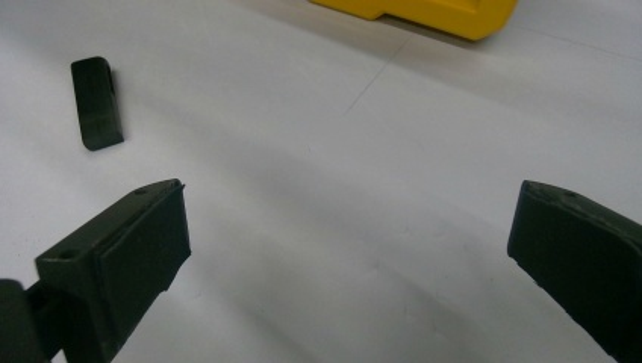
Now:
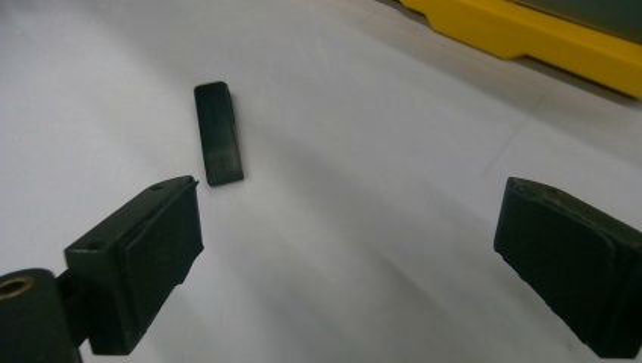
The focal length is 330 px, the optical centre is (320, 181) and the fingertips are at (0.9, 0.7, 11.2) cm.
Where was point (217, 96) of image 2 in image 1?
[94, 70]
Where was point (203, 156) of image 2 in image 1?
[79, 121]
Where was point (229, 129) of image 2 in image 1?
[107, 98]
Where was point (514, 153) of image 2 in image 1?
[374, 93]
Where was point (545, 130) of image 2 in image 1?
[402, 73]
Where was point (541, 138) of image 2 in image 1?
[397, 79]
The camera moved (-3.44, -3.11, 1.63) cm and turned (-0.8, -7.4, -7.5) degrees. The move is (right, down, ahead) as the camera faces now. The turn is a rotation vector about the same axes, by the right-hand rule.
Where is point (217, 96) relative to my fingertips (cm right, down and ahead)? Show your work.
Same point in image 1: (94, 70)
Lens distortion: small
With the camera's turn undone = (94, 70) rotated by (0.8, 7.4, 7.5) degrees = (166, 49)
Disparity in x = 166 − 217 = -51 px
Pixels from centre = 166 − 320 = -154 px
Depth = (focal length × move right − pixels from centre × move ahead) / disparity = (330 × (-3.44) − (-154) × 1.63) / (-51) = (-1135.2 − (-251.02)) / (-51) = -884.18 / (-51) = 17.3 cm
Right of the camera = (x − centre x) × depth / focal length = (217 − 320) × 17.3 / 330 = -5.4 cm
Down from the camera = (y − centre y) × depth / focal length = (96 − 181) × 17.3 / 330 = -4.5 cm
Offset = (right, down, depth) − fingertips = (-5.4, -4.5, 17.3) − (0.9, 0.7, 11.2) = (-6.3, -5.2, 6.1) cm
Would closing now pinch that exact spot? no
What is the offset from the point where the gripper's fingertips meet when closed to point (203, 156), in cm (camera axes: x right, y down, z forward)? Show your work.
Same point in image 1: (79, 121)
Lens distortion: small
With the camera's turn undone = (79, 121) rotated by (0.8, 7.4, 7.5) degrees = (147, 95)
Disparity in y = 95 − 156 = -61 px
Pixels from centre = 95 − 181 = -86 px
Depth = (focal length × move down − pixels from centre × move ahead) / disparity = (330 × (-3.11) − (-86) × 1.63) / (-61) = (-1026.3 − (-140.18)) / (-61) = -886.12 / (-61) = 14.5 cm
Right of the camera = (x − centre x) × depth / focal length = (203 − 320) × 14.5 / 330 = -5.1 cm
Down from the camera = (y − centre y) × depth / focal length = (156 − 181) × 14.5 / 330 = -1.1 cm
Offset = (right, down, depth) − fingertips = (-5.1, -1.1, 14.5) − (0.9, 0.7, 11.2) = (-6.0, -1.8, 3.3) cm
Would closing now pinch that exact spot? no
